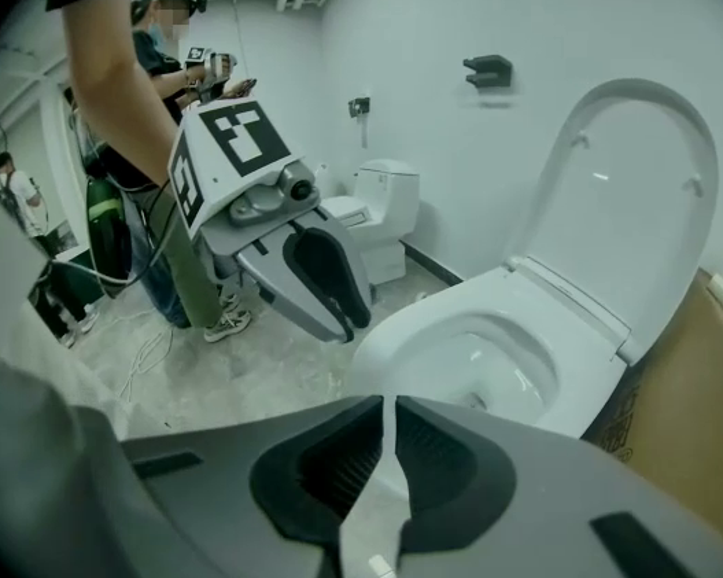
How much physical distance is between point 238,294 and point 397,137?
1379 mm

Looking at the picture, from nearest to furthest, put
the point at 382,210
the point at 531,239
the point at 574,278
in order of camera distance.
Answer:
the point at 574,278 → the point at 531,239 → the point at 382,210

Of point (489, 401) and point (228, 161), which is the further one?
point (489, 401)

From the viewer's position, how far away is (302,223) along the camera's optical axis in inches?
6.43

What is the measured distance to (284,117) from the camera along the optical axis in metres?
1.84

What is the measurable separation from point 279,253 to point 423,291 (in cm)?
107.8

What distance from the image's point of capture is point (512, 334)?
0.39 m

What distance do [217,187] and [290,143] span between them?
0.06 metres

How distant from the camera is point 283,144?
0.13m

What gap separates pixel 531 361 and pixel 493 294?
0.17m

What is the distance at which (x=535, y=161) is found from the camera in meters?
0.52

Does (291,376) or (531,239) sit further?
(291,376)

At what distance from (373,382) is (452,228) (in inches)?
37.70

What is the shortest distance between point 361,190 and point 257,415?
1.16 metres

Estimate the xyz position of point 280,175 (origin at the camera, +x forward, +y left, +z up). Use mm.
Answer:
(133, 58, 79)

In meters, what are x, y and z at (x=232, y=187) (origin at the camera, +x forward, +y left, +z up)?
(0.109, 0.078, 0.060)

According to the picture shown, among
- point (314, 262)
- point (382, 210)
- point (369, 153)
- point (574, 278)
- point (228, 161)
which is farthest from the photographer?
point (369, 153)

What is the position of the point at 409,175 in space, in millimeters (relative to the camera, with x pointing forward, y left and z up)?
(880, -212, 534)

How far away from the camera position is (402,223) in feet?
3.29

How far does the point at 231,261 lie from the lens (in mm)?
126

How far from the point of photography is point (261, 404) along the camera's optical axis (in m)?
0.66

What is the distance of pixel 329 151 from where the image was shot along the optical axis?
7.075 feet
